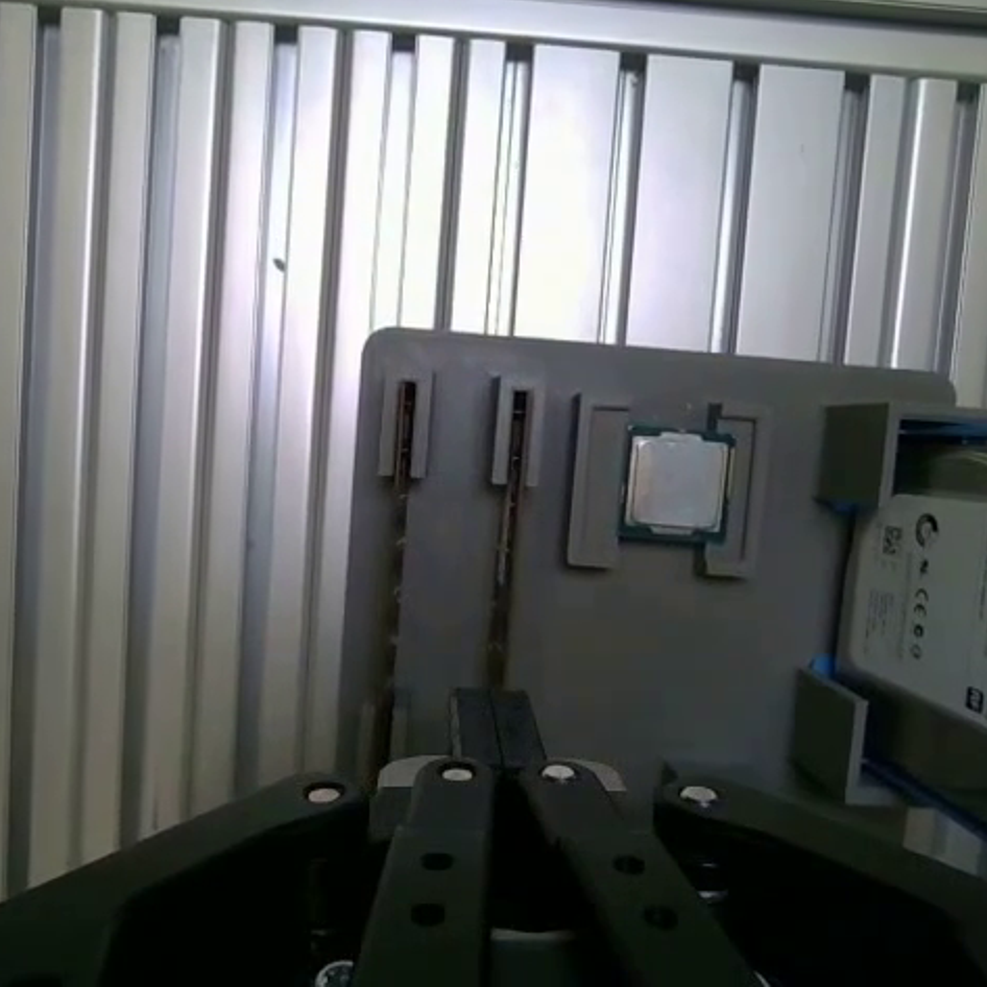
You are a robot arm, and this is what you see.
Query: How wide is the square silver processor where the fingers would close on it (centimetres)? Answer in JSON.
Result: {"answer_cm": 3.3}
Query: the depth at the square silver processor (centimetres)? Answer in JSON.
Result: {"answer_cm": 27.0}
